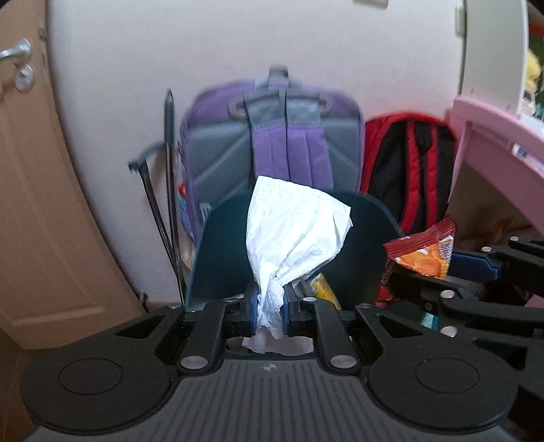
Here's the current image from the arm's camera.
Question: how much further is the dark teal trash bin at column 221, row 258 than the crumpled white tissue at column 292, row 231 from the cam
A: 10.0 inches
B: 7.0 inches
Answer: B

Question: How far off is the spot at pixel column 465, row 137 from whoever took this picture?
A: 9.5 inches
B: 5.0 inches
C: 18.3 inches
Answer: C

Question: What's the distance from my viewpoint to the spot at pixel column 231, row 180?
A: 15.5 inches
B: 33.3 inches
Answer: A

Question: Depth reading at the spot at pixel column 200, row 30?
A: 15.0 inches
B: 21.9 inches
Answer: A

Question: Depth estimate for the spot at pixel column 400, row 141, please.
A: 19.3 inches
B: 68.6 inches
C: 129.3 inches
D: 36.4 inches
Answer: A

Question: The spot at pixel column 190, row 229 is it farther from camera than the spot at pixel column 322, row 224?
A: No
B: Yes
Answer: B

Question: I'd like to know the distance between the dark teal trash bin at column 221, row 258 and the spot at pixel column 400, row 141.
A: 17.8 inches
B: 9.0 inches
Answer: A

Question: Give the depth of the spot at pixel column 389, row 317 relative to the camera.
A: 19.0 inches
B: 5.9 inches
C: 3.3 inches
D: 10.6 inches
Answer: C

